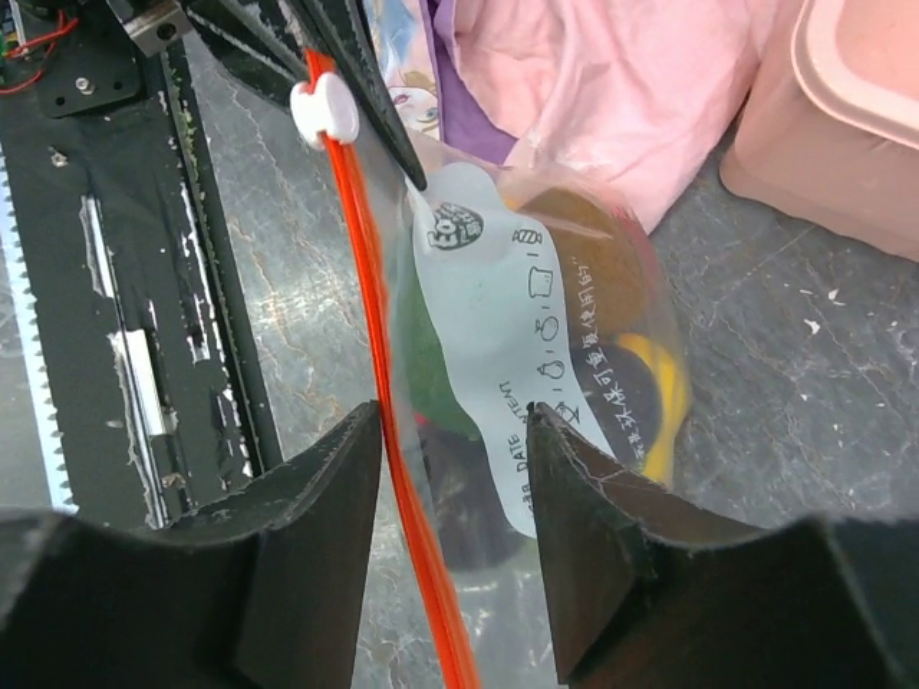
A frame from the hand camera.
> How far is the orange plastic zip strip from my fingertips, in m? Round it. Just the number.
0.05
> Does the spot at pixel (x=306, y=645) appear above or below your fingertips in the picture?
below
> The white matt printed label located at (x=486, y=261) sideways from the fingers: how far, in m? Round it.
0.01 right
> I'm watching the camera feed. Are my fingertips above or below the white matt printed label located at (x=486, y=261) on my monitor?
below
